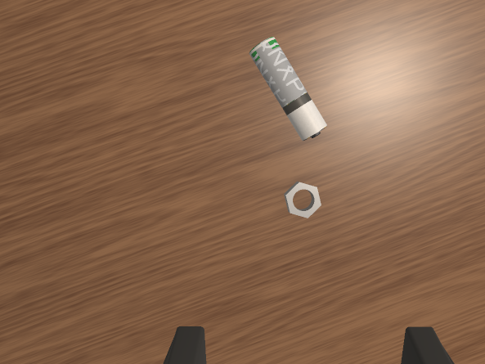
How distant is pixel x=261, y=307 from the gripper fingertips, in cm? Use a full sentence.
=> Measured from the fingertips, pixel x=261, y=307 is 12.3 cm away.
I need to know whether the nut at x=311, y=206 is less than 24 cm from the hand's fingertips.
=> yes
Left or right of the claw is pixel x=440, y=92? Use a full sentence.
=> Pixel x=440, y=92 lies to the gripper's right.
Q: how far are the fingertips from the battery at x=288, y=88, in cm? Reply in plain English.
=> Straight-line range from the fingertips to the battery at x=288, y=88: 13.3 cm.
